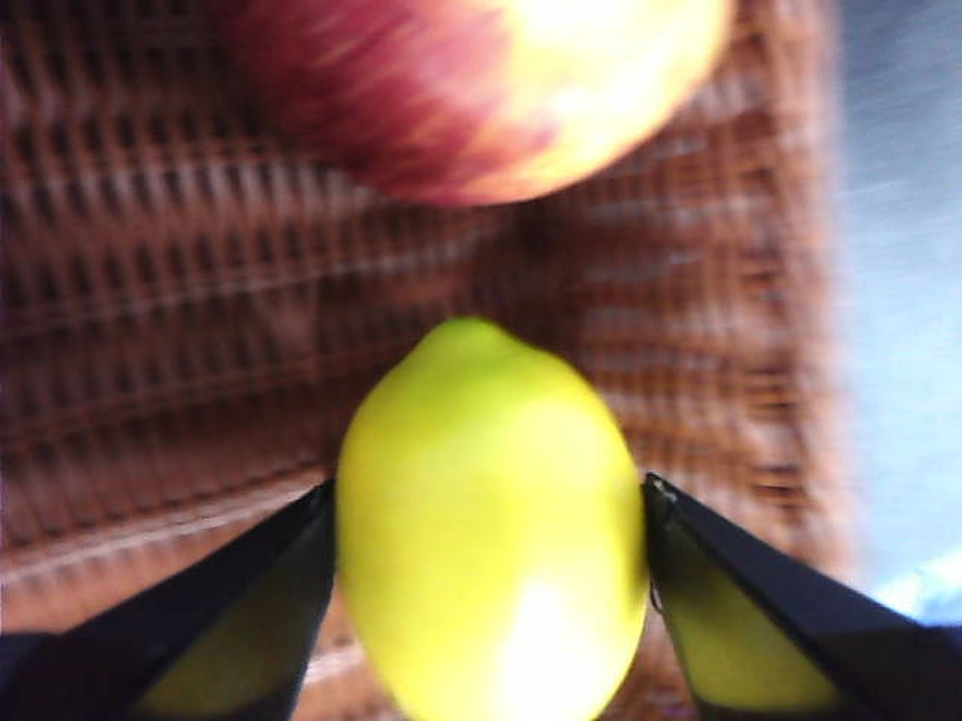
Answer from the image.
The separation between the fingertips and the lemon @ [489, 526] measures 3.1 centimetres.
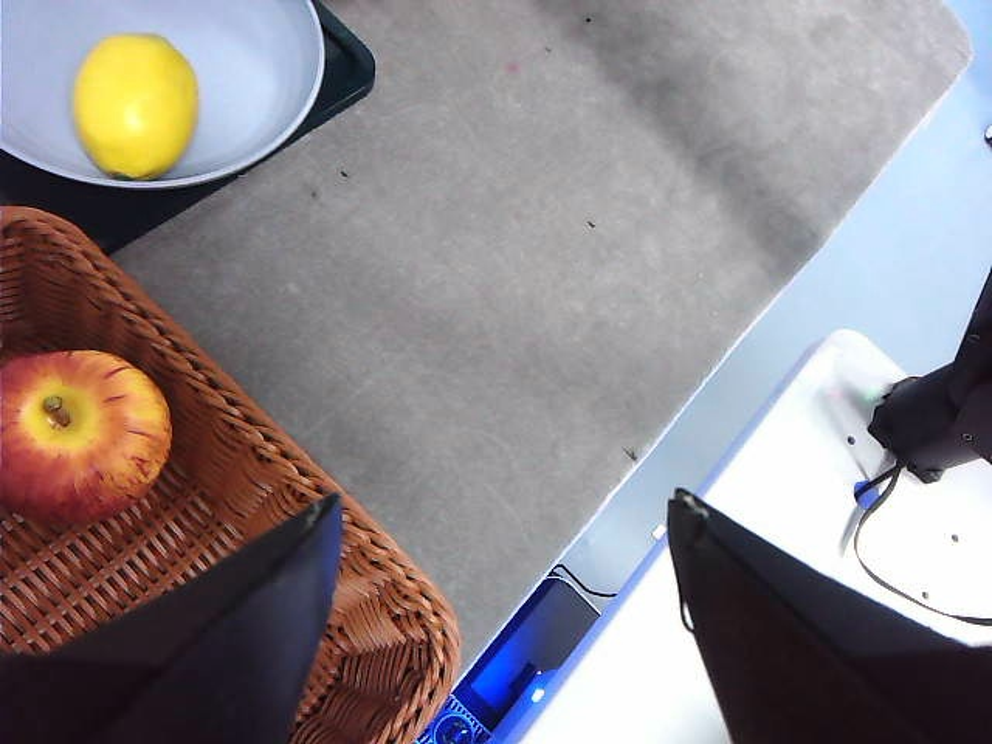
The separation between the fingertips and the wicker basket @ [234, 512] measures 24.6 centimetres.
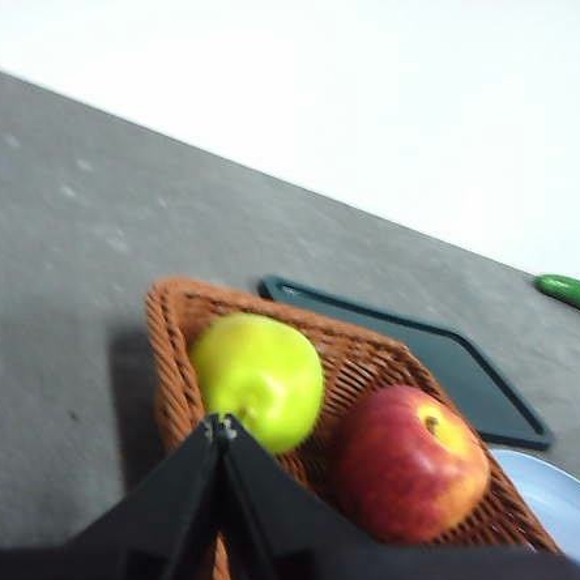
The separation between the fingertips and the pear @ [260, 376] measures 13.5 centimetres.
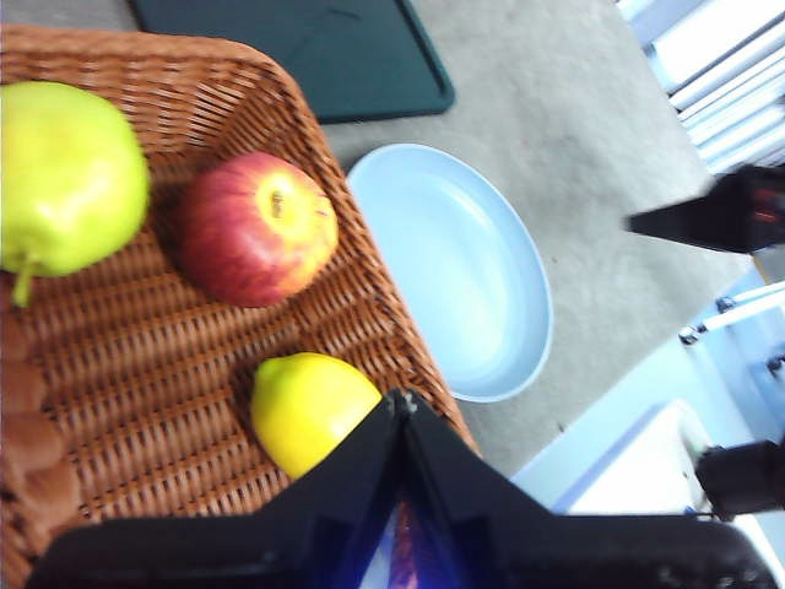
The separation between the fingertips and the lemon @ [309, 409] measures 12.9 centimetres.
